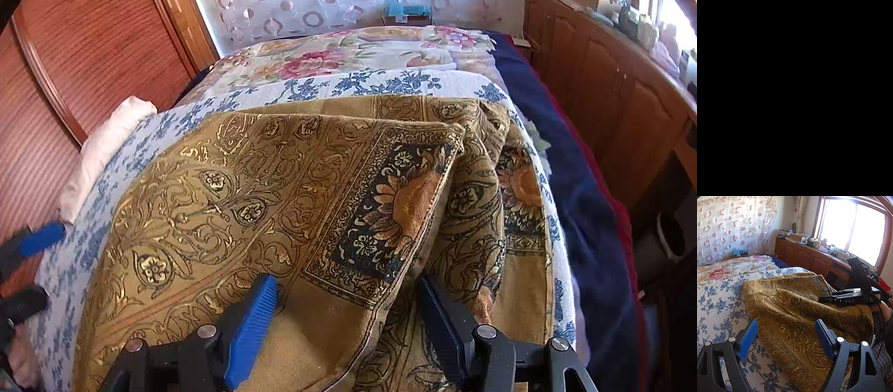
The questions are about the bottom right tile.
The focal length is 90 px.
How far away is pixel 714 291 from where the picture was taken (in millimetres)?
210

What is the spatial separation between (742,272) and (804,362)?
92.7 cm

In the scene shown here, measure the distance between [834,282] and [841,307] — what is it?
4.891 ft

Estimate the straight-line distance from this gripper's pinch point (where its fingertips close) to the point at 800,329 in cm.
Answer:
4.6

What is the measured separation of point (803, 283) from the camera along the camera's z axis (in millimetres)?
291

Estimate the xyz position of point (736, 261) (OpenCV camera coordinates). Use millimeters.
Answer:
(-726, -412, 952)

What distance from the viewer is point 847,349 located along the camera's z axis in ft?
0.188

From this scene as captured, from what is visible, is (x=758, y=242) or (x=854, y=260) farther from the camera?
(x=758, y=242)

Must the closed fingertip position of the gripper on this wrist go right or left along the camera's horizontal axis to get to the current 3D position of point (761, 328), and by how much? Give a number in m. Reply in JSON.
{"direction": "left", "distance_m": 0.046}

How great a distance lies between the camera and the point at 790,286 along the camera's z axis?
0.907 feet

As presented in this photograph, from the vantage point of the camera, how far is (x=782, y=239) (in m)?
1.769

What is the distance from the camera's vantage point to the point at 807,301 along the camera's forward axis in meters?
0.196

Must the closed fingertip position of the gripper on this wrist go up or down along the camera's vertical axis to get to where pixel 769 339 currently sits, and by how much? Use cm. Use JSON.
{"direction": "down", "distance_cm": 3.5}

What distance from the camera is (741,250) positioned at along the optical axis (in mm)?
1500

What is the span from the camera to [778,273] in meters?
0.369

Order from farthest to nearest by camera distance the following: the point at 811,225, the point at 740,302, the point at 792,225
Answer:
1. the point at 792,225
2. the point at 811,225
3. the point at 740,302

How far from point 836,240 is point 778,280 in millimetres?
1729

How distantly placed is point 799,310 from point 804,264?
1463mm

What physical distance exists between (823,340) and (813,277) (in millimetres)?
259

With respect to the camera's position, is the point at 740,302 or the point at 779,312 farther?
the point at 740,302

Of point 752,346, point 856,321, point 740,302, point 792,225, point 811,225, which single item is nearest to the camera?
point 752,346

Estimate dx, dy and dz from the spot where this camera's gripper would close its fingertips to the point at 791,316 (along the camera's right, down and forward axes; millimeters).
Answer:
(7, 2, 39)

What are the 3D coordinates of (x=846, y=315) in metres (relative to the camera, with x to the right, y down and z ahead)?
(0.108, 0.043, 0.170)

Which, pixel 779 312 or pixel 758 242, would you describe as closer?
pixel 779 312

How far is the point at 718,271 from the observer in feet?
2.444

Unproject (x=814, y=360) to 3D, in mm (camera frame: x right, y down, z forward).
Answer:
(36, 108, 123)

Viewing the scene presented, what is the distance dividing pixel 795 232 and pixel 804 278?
1979 mm
